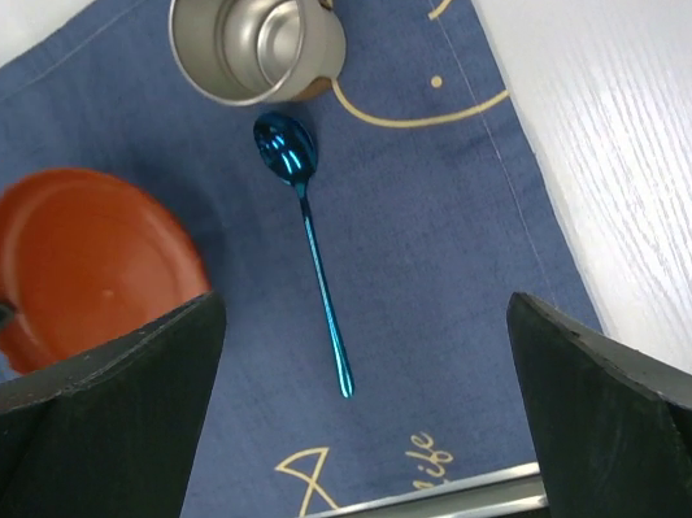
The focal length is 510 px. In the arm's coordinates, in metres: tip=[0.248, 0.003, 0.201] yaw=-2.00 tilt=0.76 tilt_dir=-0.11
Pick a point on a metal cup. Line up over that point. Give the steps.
Metal cup: at (255, 39)
Going straight down, the gripper lands at: (452, 216)
Gap right in the image ≈ -0.131 m
Gap up in the image ≈ 0.113 m
Image right, in the arm's axes = (cos(yaw), sin(yaw)) = (cos(-2.00), sin(-2.00)) = (-0.416, -0.909)
Image up, in the arm's axes = (-sin(yaw), cos(yaw)) = (0.909, -0.416)
Move = gap right · image right + gap up · image up = -0.131 · (-0.416, -0.909) + 0.113 · (0.909, -0.416) = (0.157, 0.072) m
New position = tip + move = (0.248, 0.003) + (0.157, 0.072) = (0.405, 0.075) m
Length of the move = √(0.157² + 0.072²) = 0.173 m
Already lined up (within 0.02 m)? 0.173 ≥ 0.02, so no
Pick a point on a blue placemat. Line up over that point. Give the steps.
Blue placemat: at (436, 223)
Going straight down, the gripper lands at: (452, 216)
Gap right in the image ≈ -0.010 m
Gap up in the image ≈ -0.005 m
Image right, in the arm's axes = (cos(yaw), sin(yaw)) = (cos(-2.00), sin(-2.00)) = (-0.416, -0.909)
Image up, in the arm's axes = (-sin(yaw), cos(yaw)) = (0.909, -0.416)
Move = gap right · image right + gap up · image up = -0.010 · (-0.416, -0.909) + (-0.005) · (0.909, -0.416) = (0.000, 0.011) m
New position = tip + move = (0.248, 0.003) + (0.000, 0.011) = (0.248, 0.014) m
Length of the move = √(0.000² + 0.011²) = 0.011 m
Already lined up (within 0.02 m)? 0.011 < 0.02, so yes
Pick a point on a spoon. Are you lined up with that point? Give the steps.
Spoon: at (283, 140)
Going straight down, the gripper lands at: (452, 216)
Gap right in the image ≈ -0.104 m
Gap up in the image ≈ 0.047 m
Image right, in the arm's axes = (cos(yaw), sin(yaw)) = (cos(-2.00), sin(-2.00)) = (-0.416, -0.909)
Image up, in the arm's axes = (-sin(yaw), cos(yaw)) = (0.909, -0.416)
Move = gap right · image right + gap up · image up = -0.104 · (-0.416, -0.909) + 0.047 · (0.909, -0.416) = (0.086, 0.075) m
New position = tip + move = (0.248, 0.003) + (0.086, 0.075) = (0.334, 0.078) m
Length of the move = √(0.086² + 0.075²) = 0.114 m
Lined up (within 0.02 m)? 0.114 ≥ 0.02, so no
